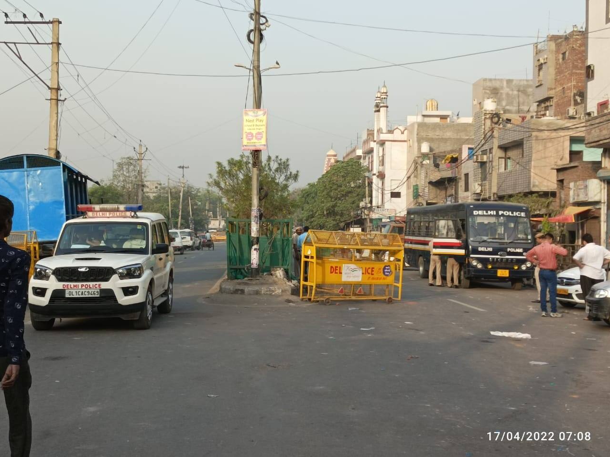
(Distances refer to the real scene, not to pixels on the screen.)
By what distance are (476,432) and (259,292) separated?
39.5 ft

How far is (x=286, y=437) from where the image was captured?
5207 mm

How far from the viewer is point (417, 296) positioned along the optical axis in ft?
58.6

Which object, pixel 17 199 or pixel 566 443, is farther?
pixel 17 199

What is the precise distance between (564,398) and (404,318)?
6.49 metres

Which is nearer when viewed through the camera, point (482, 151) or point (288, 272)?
point (288, 272)

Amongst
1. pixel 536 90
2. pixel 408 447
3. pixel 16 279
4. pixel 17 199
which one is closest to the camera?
pixel 16 279

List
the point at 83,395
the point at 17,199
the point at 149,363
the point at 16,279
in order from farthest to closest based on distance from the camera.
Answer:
the point at 17,199, the point at 149,363, the point at 83,395, the point at 16,279

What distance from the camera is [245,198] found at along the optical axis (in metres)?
29.9

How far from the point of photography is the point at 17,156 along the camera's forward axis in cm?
1694

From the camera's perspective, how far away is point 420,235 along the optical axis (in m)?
26.3

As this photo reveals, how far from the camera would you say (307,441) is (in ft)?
16.7

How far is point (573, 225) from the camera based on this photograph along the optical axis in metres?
32.5

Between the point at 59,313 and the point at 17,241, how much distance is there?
20.3 feet

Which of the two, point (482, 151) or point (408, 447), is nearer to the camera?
point (408, 447)

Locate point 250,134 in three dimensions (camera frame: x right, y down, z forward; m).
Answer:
(-1.59, -2.71, 18.62)

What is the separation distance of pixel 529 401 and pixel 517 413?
57 centimetres

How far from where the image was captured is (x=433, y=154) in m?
60.6

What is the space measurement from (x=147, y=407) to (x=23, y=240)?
10983 mm

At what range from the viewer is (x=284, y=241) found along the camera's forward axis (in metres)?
19.8

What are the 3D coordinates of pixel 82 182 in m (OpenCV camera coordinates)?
(-6.70, -1.38, 19.36)

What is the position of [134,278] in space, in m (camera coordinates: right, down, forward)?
(-2.85, 0.83, 10.73)

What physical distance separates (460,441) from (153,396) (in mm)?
3079
